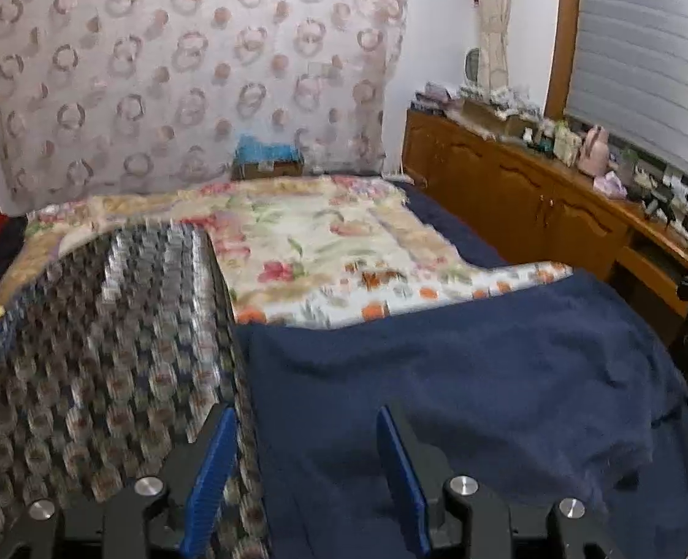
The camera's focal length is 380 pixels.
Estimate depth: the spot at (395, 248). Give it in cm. 107.1 centimetres.
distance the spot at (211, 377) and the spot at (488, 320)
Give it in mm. 290 millimetres.
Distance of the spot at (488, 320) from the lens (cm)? 37.3 centimetres.
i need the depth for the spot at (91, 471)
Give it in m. 0.125 metres.
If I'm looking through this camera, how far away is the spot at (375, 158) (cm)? 222.5 centimetres.
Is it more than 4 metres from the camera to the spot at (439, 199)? Nope.
